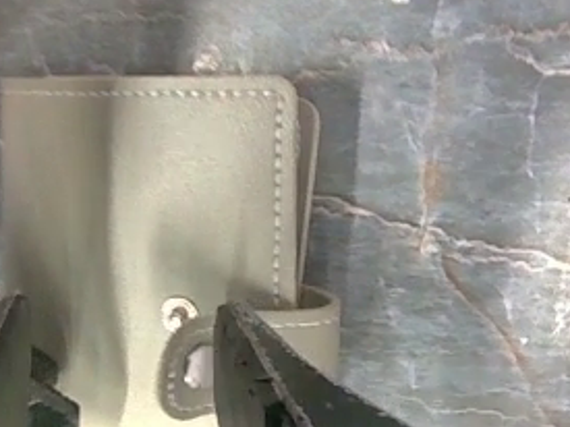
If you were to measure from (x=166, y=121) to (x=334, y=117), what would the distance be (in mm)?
38

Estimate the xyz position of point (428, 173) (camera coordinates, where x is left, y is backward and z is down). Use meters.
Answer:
(-0.030, -0.182, -0.009)

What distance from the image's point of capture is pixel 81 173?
0.590 ft

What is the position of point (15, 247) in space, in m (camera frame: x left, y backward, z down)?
(0.066, -0.193, 0.008)

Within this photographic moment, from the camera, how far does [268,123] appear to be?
0.548ft

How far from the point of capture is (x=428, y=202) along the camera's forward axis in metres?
0.183

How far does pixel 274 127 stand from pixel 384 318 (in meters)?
0.052

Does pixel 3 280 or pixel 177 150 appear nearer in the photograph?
pixel 177 150

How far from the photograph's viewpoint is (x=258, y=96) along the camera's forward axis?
16.7cm

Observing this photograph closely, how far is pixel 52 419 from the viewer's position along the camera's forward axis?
0.555 ft

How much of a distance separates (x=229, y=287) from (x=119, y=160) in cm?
3.7

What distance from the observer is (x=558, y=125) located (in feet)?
0.574

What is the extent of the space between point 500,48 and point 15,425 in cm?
12.1

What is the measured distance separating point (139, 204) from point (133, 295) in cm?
2.1

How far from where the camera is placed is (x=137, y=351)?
18.5 centimetres

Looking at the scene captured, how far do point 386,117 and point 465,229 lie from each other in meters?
0.029

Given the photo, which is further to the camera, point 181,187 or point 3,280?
point 3,280

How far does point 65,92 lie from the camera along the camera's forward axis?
0.181 meters

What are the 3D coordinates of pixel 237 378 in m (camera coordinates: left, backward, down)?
(0.007, -0.114, 0.023)

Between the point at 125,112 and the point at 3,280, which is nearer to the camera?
the point at 125,112

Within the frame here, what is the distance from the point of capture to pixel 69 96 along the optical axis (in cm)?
17.9
